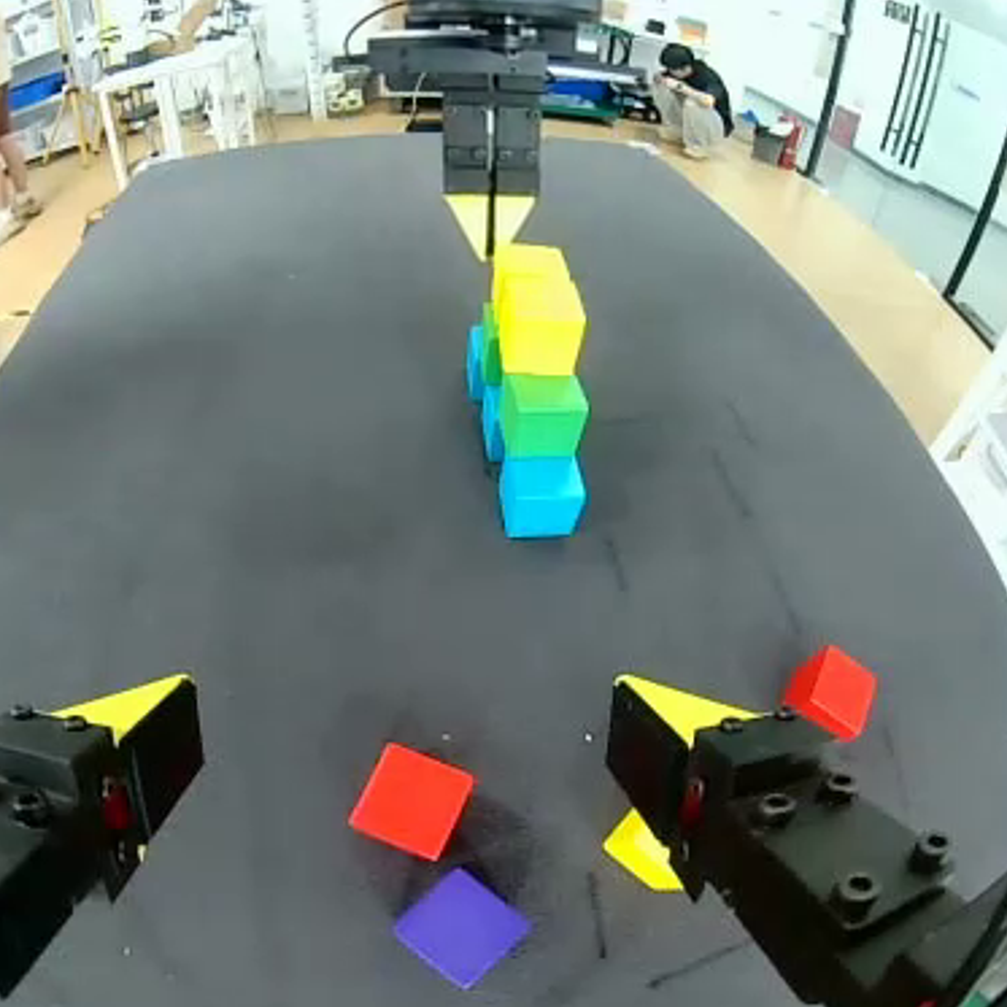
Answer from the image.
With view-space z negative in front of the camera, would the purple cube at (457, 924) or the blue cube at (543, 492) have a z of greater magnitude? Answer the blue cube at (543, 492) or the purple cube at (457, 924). The blue cube.
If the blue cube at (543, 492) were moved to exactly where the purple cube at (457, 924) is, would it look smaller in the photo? No.
